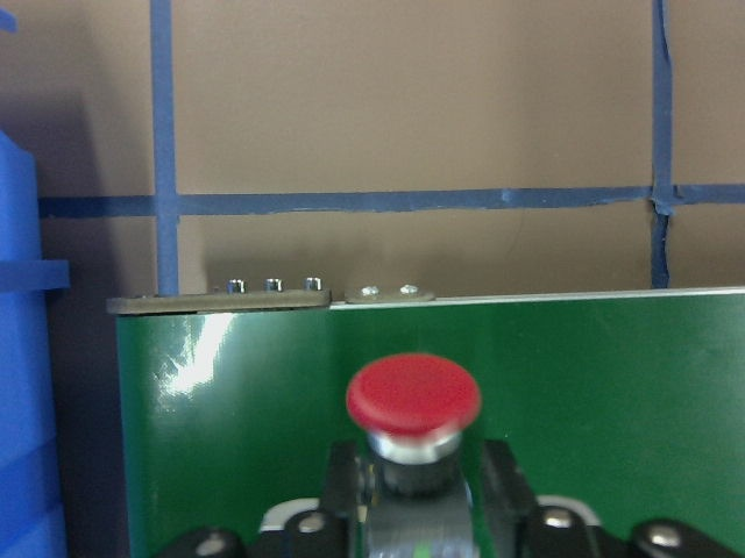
Q1. Distance from the end of the fingers to the red button, please.
A1. 2.3 cm

Q2. The blue bin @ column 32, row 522 is the target. How far do I shift sideways and vertically to align?
A2. left by 16.1 cm / down by 5.4 cm

Q3. Distance from the jaw tips to the blue bin along the approach axis?
A3. 6.4 cm

